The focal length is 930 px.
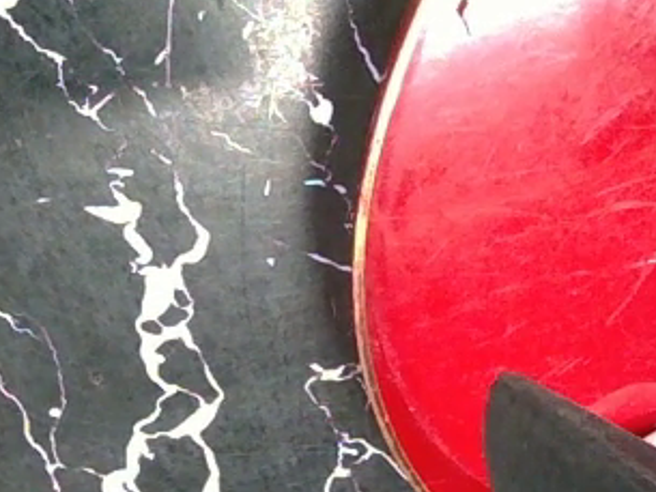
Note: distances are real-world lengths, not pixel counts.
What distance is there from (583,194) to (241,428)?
11.7 centimetres

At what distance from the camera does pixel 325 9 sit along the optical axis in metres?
0.224

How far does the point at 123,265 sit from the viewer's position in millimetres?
240

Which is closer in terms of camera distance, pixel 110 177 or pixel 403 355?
pixel 110 177

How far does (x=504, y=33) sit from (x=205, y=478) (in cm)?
15.3

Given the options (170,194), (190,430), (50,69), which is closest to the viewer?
(50,69)

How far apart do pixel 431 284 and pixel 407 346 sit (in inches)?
0.81

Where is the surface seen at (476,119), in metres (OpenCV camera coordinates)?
(0.037, -0.032, 0.244)

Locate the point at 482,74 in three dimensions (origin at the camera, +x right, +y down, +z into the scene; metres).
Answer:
(0.038, -0.043, 0.239)

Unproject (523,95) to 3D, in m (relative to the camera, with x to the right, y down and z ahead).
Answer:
(0.049, -0.038, 0.245)

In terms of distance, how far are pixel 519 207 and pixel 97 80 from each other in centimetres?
11.8

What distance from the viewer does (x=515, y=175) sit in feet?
0.837

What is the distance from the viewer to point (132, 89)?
0.720 feet

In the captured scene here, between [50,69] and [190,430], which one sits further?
[190,430]

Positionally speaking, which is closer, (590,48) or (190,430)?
(590,48)

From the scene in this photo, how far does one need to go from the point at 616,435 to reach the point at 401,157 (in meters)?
0.136

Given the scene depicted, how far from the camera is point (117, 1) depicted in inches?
8.25

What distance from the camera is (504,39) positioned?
0.236 m

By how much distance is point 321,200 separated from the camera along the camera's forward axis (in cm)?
24.7

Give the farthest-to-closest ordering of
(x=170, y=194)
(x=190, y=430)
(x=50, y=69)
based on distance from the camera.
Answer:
(x=190, y=430)
(x=170, y=194)
(x=50, y=69)

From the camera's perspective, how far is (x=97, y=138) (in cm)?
22.3

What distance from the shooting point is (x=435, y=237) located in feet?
0.845

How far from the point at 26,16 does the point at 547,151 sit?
0.137 m
